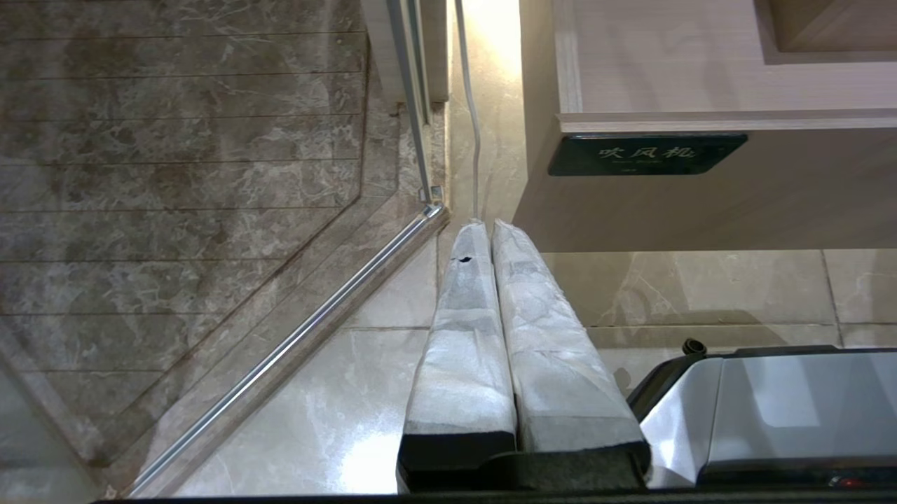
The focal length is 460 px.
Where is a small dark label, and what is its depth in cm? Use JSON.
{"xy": [593, 155], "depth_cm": 24.4}
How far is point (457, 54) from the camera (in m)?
0.730
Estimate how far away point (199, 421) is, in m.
0.564
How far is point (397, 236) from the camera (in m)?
0.625
